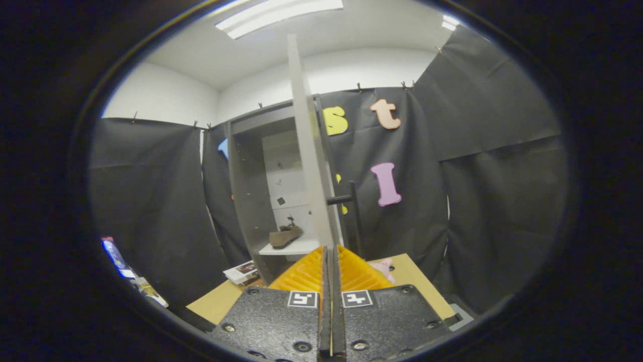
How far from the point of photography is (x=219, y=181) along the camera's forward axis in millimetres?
730

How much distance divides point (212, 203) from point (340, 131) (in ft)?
2.47

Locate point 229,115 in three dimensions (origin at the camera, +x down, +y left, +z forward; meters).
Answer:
(-0.507, 0.600, 0.795)

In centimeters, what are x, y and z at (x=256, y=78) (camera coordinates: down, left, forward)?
(-82.1, 45.8, 77.9)

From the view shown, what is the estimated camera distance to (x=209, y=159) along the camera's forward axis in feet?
2.37

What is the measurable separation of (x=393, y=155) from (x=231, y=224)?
0.84 meters

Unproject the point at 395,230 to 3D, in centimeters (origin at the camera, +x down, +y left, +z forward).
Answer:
(19.7, -27.9, 60.7)

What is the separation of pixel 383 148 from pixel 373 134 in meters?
0.07

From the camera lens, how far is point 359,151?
0.61 m

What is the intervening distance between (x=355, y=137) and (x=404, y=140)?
0.669ft

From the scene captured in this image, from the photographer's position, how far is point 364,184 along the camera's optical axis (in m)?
0.61

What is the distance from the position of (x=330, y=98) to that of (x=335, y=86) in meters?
0.13

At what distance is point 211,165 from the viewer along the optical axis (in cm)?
72.2

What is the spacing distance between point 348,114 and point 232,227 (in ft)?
2.67

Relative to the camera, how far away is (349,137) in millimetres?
614

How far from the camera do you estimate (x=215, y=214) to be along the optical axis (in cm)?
71.8

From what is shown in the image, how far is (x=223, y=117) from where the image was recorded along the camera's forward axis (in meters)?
0.80

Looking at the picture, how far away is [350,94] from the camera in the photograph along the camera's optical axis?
60.6cm
